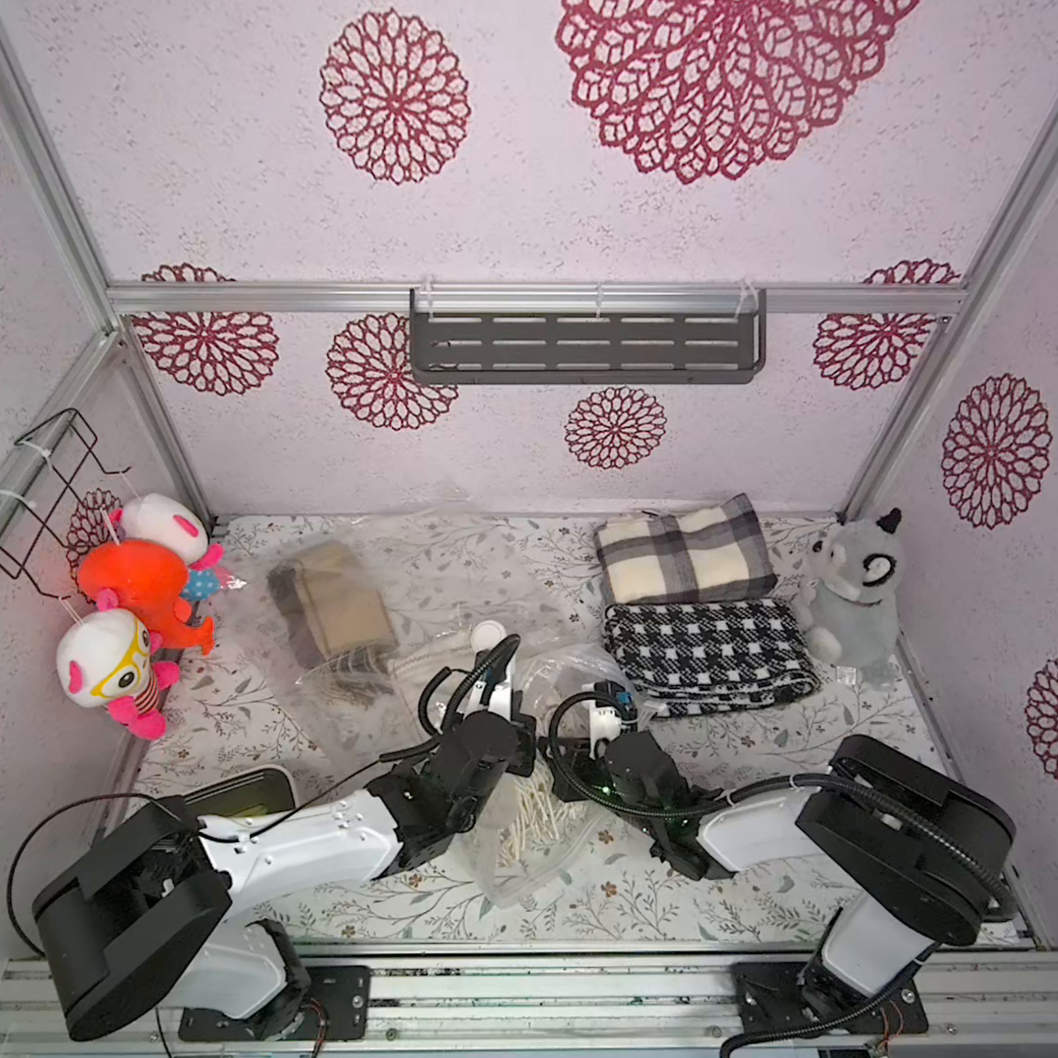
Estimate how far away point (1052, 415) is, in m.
0.843
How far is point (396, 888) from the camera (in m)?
0.838
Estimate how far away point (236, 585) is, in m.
1.080
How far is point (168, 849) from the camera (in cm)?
48.2
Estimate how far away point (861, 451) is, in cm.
117.1
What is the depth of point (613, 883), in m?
0.842
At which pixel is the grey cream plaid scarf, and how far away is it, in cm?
(719, 549), 109.9 cm
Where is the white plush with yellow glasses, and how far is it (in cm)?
(107, 659), 81.4 cm
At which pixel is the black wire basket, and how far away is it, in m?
(28, 513), 0.766 m
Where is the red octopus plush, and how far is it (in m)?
(151, 585), 0.910 m
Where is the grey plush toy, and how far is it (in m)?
(846, 603), 0.962 m
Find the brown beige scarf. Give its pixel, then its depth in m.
(326, 598), 1.055 m
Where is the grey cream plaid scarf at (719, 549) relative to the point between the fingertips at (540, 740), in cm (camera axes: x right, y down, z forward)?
30.0, -26.1, 19.9
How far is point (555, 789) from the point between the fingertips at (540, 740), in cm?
9.7
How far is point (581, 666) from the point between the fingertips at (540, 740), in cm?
14.3
